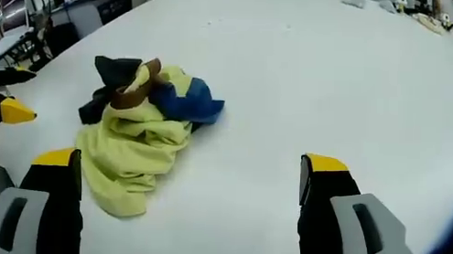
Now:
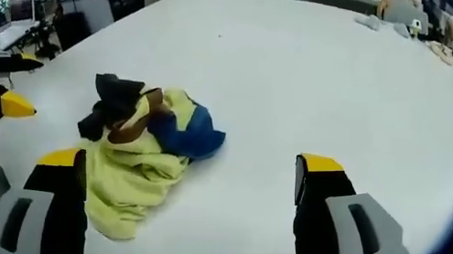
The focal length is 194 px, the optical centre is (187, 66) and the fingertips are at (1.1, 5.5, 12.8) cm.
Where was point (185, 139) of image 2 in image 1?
[185, 105]
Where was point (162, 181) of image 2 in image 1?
[167, 147]
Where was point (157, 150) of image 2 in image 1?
[159, 117]
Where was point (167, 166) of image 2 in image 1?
[171, 132]
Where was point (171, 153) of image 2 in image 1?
[173, 119]
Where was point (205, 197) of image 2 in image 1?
[213, 162]
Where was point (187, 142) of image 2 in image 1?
[188, 108]
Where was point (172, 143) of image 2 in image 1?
[173, 109]
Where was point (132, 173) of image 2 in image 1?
[136, 141]
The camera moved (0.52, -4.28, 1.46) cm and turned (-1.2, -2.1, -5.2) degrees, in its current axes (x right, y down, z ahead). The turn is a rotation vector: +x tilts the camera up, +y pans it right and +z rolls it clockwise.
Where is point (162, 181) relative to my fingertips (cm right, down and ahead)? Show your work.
Same point in image 1: (167, 147)
Lens distortion: too large to triangulate
Depth by eye ≈ 17.7 cm
Right of the camera ≈ -2.7 cm
Down from the camera ≈ 12.2 cm
Offset = (right, down, depth) - fingertips = (-2.7, 12.2, 17.7) - (1.1, 5.5, 12.8) = (-3.8, 6.7, 4.9) cm
Is that point where the fingertips would close? no
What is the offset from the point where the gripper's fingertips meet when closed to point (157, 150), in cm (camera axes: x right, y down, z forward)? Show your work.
Same point in image 1: (159, 117)
Lens distortion: too large to triangulate
Depth by eye ≈ 20.1 cm
Right of the camera ≈ -3.4 cm
Down from the camera ≈ 9.5 cm
Offset = (right, down, depth) - fingertips = (-3.4, 9.5, 20.1) - (1.1, 5.5, 12.8) = (-4.5, 4.0, 7.3) cm
Is that point where the fingertips would close? no
